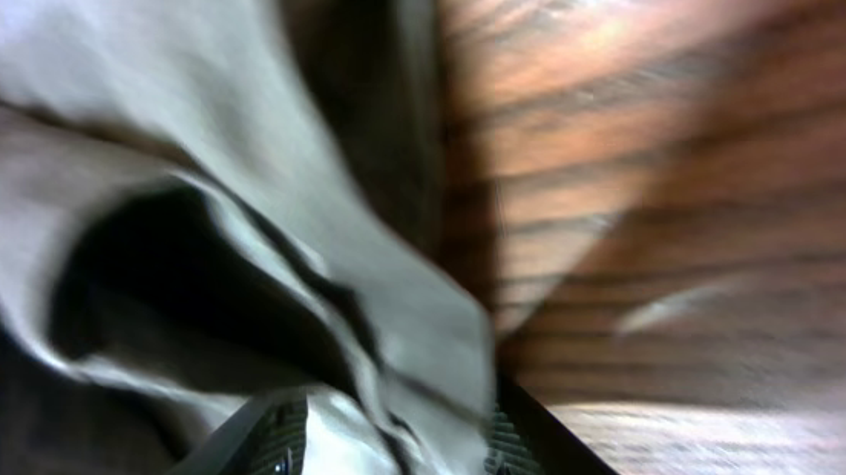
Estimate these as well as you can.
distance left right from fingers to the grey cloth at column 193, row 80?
3.0 cm left
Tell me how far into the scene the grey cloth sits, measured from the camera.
roughly 7.4 cm
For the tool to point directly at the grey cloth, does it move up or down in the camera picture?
up
